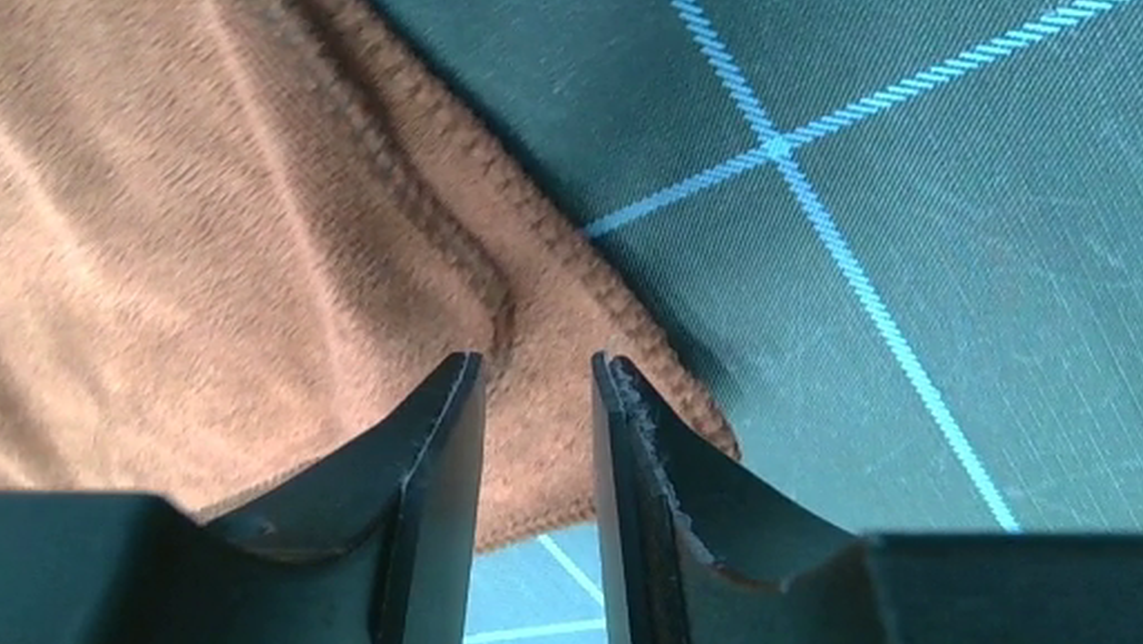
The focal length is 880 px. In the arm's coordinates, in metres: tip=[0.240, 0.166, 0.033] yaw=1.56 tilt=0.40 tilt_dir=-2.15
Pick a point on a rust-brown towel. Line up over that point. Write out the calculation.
Rust-brown towel: at (170, 219)
Going straight down, the gripper lands at: (570, 313)
Error right in the picture ≈ -0.083 m
Error up in the picture ≈ 0.006 m
Picture right, in the arm's axes = (cos(yaw), sin(yaw)) = (cos(1.56), sin(1.56)) = (0.011, 1.000)
Picture up, in the arm's axes = (-sin(yaw), cos(yaw)) = (-1.000, 0.011)
Move = error right * picture right + error up * picture up = -0.083 * (0.011, 1.000) + 0.006 * (-1.000, 0.011) = (-0.007, -0.083) m
Goal = tip + move = (0.240, 0.166) + (-0.007, -0.083) = (0.233, 0.083) m
Length of the move = sqrt((-0.007)^2 + (-0.083)^2) = 0.083 m
Already lined up (within 0.02 m)? 0.083 >= 0.02, so no
